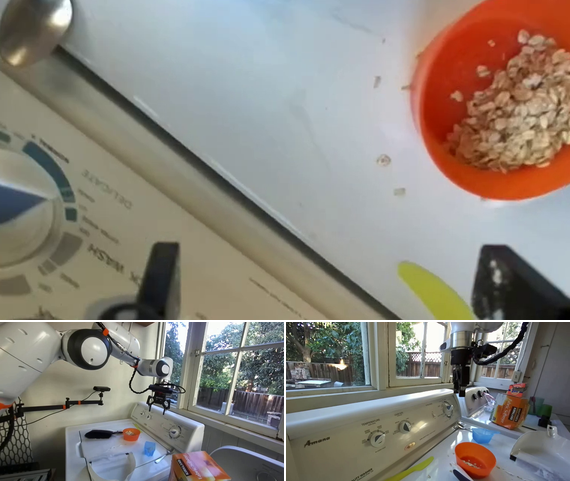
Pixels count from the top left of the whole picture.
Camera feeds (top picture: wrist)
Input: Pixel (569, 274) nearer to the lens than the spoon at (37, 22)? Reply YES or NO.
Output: NO
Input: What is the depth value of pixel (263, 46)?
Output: 344 mm
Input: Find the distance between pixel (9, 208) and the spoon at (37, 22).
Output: 128 mm
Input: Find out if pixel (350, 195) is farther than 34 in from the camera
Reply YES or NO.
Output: NO
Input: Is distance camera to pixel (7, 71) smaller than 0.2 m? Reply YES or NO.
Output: NO
